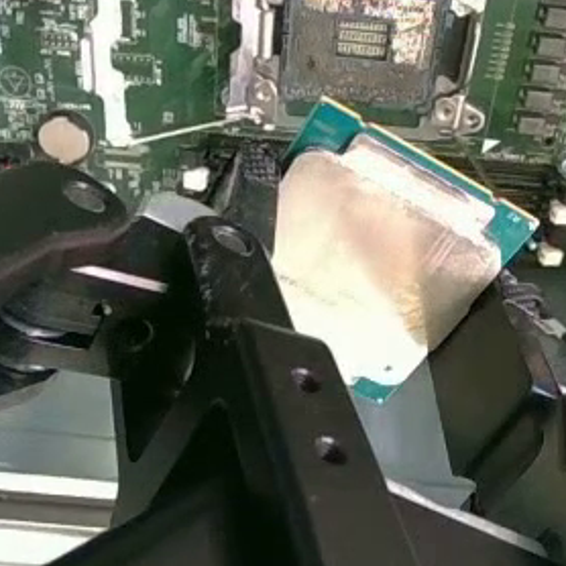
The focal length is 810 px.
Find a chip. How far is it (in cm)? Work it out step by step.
Location: (365, 29)
Edge pixels: (285, 31), (441, 45)
Size in pixels = sqrt((441 - 285)**2 + (45 - 31)**2) = 157 px
True size ~ 5.7 cm
Distance from the camera = focal length * true size / size in pixels = 810 * 5.7 / 157 = 29.4 cm
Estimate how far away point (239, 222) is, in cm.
12.2
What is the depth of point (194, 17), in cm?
29.6
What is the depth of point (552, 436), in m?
0.114
